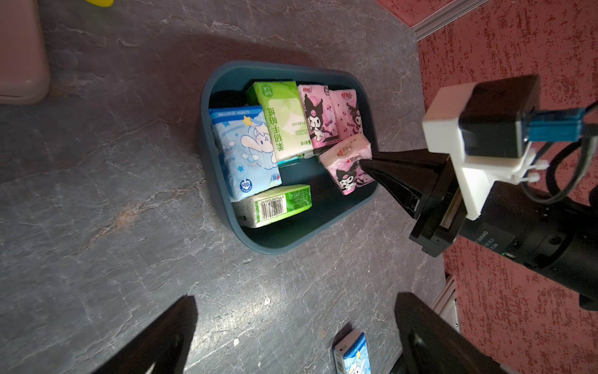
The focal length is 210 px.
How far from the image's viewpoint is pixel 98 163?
0.550 feet

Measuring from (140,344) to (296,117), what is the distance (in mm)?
201

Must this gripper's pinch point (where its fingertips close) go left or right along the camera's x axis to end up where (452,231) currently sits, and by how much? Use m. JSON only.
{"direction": "right", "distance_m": 0.121}

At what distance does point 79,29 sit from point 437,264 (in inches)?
31.32

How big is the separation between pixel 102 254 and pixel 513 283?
87.3cm

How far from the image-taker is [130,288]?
0.574 ft

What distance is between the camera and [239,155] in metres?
0.17

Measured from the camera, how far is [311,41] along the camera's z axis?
1.097 feet

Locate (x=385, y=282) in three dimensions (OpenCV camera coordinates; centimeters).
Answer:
(17.9, 18.2, 42.4)

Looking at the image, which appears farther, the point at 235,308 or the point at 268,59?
the point at 268,59

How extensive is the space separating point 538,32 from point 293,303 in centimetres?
76.3

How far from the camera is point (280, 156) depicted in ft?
0.68

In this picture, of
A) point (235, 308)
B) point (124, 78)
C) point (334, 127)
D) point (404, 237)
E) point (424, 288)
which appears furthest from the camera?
point (424, 288)

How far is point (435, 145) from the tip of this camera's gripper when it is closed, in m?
0.12

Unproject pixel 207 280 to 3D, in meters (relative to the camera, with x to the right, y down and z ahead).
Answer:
(-0.090, 0.090, 0.213)

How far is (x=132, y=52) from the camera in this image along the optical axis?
0.19m

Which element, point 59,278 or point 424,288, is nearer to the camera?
point 59,278

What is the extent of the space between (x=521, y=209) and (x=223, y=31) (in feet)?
1.06

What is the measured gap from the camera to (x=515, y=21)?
1.660 feet

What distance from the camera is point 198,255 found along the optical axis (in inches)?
8.24

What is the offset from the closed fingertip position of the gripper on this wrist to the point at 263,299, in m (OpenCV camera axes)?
(-0.039, 0.077, 0.156)

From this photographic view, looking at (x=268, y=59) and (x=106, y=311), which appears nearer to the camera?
(x=106, y=311)

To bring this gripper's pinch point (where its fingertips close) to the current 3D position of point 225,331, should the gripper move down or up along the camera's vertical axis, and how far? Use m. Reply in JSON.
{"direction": "down", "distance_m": 0.093}

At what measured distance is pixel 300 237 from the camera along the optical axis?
8.26 inches

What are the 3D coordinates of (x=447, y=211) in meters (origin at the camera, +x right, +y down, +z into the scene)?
(0.125, 0.020, 0.174)

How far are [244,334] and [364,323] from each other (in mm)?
236

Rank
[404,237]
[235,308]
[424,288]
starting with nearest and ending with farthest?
[235,308], [404,237], [424,288]
